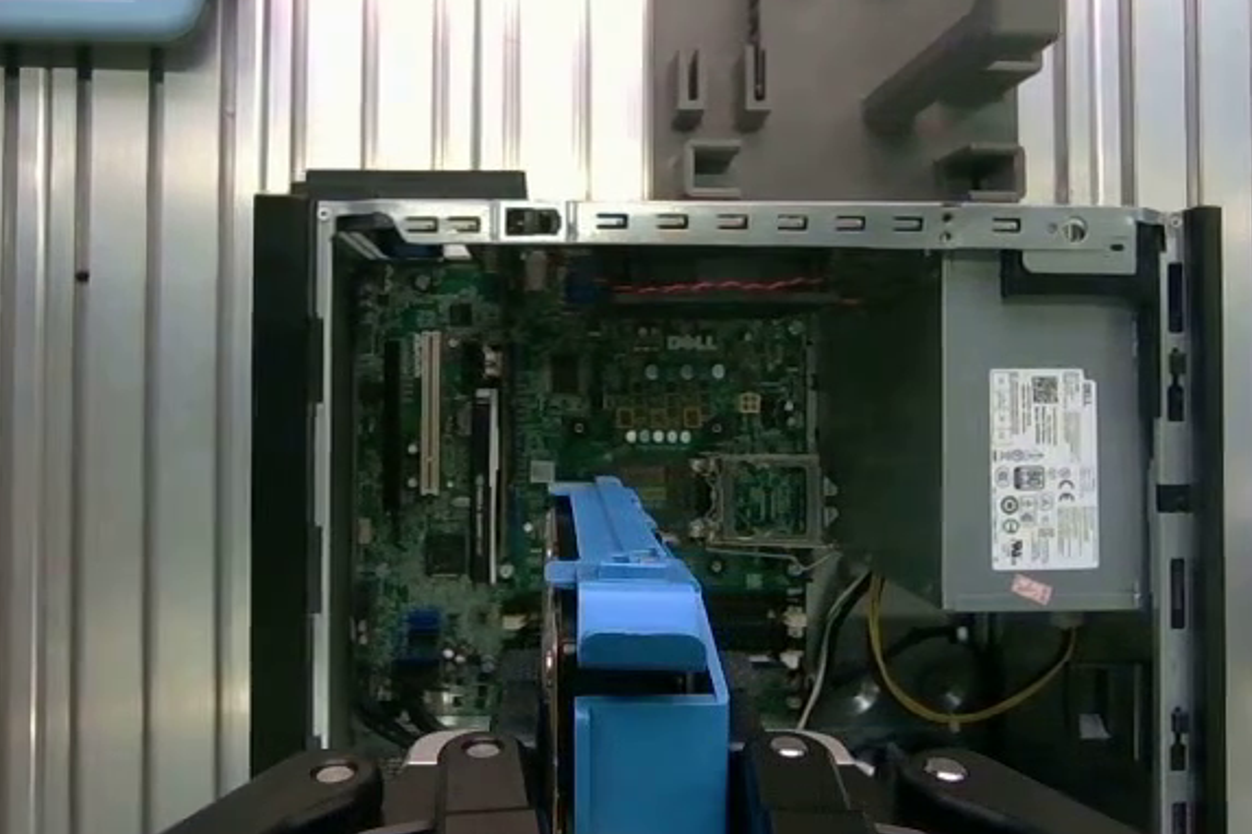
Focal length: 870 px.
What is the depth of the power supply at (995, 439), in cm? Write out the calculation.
Actual size ~ 13.7 cm
Edge pixels: (995, 254), (995, 610)
Apparent size = 610 - 254 = 356 px
Depth = focal length * actual size / apparent size = 870 * 13.7 / 356 = 33.5 cm
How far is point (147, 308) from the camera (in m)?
0.480
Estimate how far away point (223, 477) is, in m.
0.478
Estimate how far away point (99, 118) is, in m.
0.482
